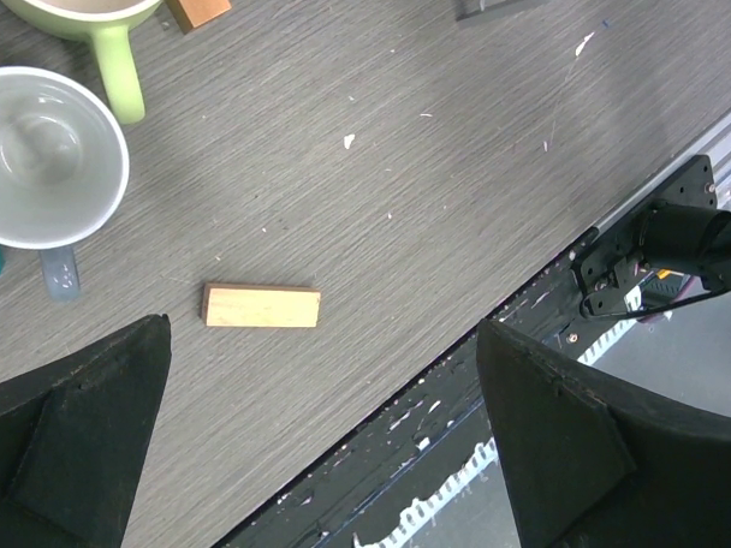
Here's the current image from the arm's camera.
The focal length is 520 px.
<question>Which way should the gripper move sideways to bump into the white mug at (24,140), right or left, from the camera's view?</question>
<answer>Left</answer>
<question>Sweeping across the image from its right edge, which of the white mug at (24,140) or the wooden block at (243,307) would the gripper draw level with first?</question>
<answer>The wooden block</answer>
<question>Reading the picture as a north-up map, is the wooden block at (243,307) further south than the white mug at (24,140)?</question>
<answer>Yes</answer>
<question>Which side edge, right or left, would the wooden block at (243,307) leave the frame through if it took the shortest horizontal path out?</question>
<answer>Left</answer>
